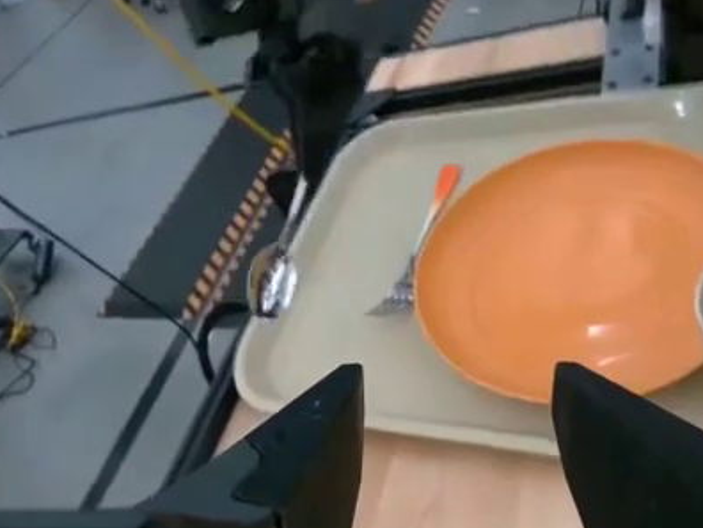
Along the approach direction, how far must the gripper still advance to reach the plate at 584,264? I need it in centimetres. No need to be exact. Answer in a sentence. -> Measured along the approach axis, the fingertips are short of the plate at 584,264 by 33 cm.
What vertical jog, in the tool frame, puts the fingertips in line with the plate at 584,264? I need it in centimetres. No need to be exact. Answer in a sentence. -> For the arm to point straight at the plate at 584,264, its up/down shift in gripper coordinates is 7 cm down.
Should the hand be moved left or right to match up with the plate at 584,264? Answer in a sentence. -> With the gripper as reference, the plate at 584,264 sits to the right.
